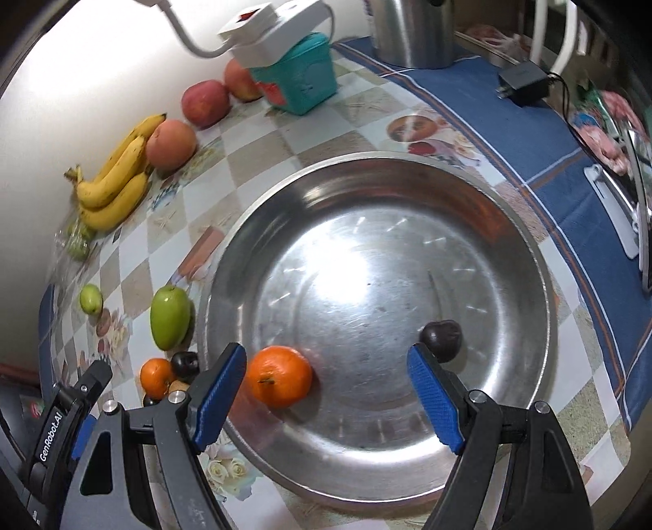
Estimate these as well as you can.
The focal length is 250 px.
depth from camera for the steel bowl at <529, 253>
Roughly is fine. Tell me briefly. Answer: 118mm or so.
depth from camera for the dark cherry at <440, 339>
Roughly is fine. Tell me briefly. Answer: 131mm or so.
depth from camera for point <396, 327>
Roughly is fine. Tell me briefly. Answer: 159mm or so.
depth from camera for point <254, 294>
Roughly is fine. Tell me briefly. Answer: 185mm or so.
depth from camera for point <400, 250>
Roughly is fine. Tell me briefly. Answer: 172mm or so.
